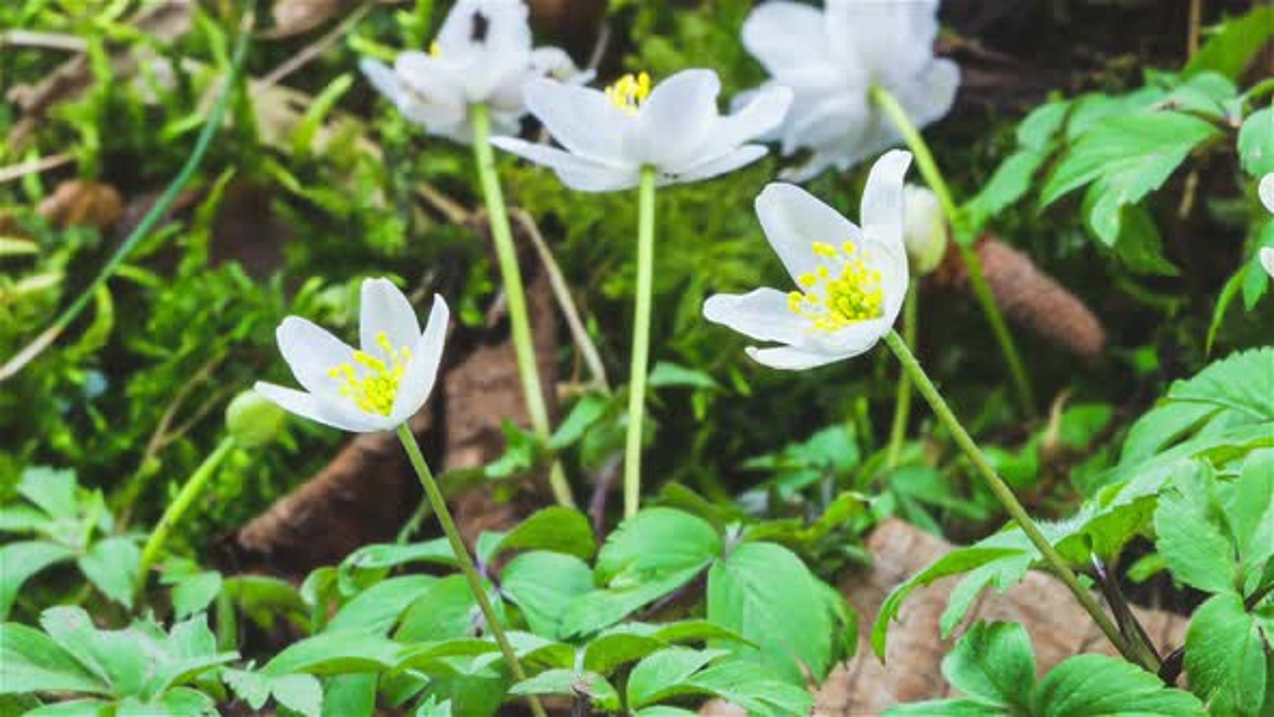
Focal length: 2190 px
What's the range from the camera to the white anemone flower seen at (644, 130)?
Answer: Around 29.5 cm.
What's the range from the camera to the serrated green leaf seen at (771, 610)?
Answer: Around 26.2 cm.
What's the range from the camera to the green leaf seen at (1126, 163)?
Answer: Around 28.9 cm.
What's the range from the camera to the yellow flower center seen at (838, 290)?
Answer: Around 24.7 cm.
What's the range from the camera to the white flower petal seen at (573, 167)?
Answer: Around 29.9 cm.
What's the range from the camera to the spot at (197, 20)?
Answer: Around 42.5 cm.
